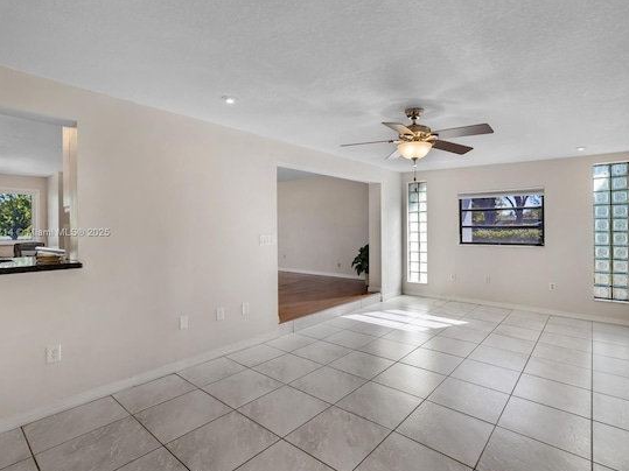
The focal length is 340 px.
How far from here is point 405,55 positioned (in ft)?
7.08

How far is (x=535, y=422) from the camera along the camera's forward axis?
2403 millimetres

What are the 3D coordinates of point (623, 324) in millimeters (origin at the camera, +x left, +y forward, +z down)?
(-4448, 4672, 1282)

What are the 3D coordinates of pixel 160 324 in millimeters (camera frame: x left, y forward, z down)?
(1450, 3337, 845)

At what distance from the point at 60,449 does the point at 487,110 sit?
421 cm

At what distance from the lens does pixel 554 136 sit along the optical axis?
3.99m

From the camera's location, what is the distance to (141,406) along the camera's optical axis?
110 inches

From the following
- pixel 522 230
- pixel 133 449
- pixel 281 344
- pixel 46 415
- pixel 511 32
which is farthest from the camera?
pixel 522 230

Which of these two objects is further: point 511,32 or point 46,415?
point 46,415

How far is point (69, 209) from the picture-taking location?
3.11 meters

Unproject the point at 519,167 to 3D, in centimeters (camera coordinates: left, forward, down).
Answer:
(-345, 553, -114)

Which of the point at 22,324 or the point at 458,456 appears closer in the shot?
the point at 458,456

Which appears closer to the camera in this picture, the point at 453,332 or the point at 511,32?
the point at 511,32

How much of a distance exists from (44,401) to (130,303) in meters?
0.87

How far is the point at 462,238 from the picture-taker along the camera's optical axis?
6.20m

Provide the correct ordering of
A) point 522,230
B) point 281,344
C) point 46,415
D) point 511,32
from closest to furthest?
point 511,32 → point 46,415 → point 281,344 → point 522,230

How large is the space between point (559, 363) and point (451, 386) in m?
1.41

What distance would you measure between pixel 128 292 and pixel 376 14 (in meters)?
2.91

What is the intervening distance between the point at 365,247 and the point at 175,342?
4.44 metres

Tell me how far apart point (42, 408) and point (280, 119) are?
3.12m

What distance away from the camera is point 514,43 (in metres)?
1.98

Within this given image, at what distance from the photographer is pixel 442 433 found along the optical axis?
91.3 inches

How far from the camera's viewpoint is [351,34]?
1945 millimetres
